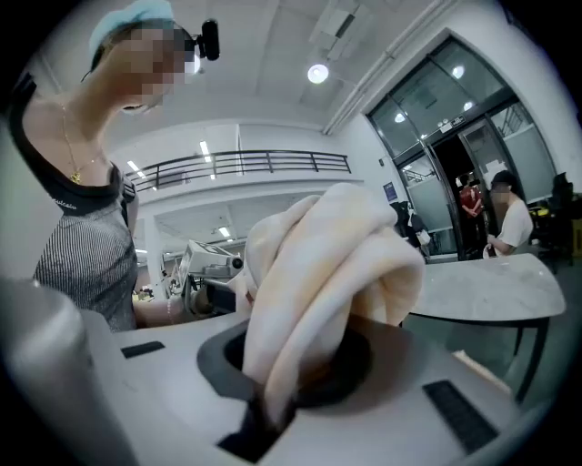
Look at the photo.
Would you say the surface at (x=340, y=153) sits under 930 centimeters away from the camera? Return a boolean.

true

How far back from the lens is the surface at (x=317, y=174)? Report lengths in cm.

322.6 centimeters

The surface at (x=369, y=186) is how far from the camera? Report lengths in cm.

348.0 centimeters

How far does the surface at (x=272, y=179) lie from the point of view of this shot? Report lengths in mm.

2755 millimeters

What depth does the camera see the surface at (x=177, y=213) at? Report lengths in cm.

226.5 centimeters

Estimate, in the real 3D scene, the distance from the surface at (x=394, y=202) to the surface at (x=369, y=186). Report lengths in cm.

98.4 centimeters

